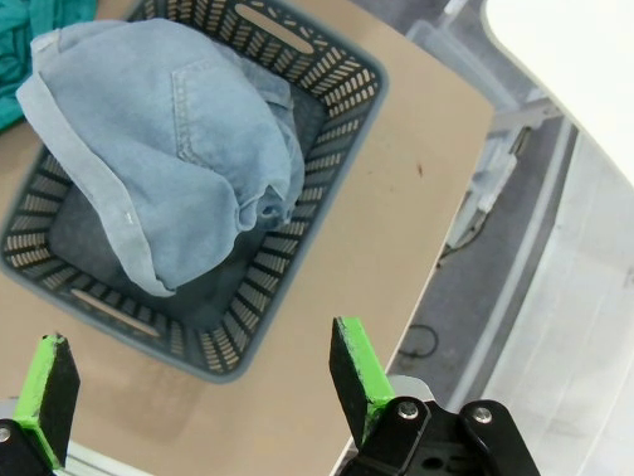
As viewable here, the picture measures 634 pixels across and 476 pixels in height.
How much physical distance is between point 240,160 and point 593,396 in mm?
1378

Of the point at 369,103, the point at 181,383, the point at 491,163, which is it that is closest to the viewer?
the point at 369,103

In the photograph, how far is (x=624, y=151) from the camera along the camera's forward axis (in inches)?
26.84

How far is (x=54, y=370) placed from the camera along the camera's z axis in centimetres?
10.7

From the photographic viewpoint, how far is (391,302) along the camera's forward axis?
520 mm

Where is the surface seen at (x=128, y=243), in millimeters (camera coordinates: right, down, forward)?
(-126, 4, 288)

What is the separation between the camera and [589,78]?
65.0cm

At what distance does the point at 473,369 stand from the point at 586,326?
1.541ft

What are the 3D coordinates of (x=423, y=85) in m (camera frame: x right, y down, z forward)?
(0.131, -0.185, 0.527)

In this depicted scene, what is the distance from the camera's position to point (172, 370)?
1.456 feet

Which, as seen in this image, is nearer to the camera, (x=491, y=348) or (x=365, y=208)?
(x=365, y=208)

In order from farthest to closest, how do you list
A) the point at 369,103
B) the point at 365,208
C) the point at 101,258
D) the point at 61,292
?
the point at 365,208
the point at 101,258
the point at 369,103
the point at 61,292

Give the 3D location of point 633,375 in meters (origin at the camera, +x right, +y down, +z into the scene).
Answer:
(0.942, 0.413, 1.082)

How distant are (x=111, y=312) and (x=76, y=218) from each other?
114 millimetres

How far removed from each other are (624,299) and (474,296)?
572 millimetres

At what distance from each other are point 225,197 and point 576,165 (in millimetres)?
1828

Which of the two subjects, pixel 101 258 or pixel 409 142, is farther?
pixel 409 142

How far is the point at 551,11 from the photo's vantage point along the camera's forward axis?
62.1 cm

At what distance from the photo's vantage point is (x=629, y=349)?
1.137 meters

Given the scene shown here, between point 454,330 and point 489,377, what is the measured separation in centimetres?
25.8

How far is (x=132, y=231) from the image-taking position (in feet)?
0.933

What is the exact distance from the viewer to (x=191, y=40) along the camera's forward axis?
31.8 centimetres

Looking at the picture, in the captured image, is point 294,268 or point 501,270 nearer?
point 294,268
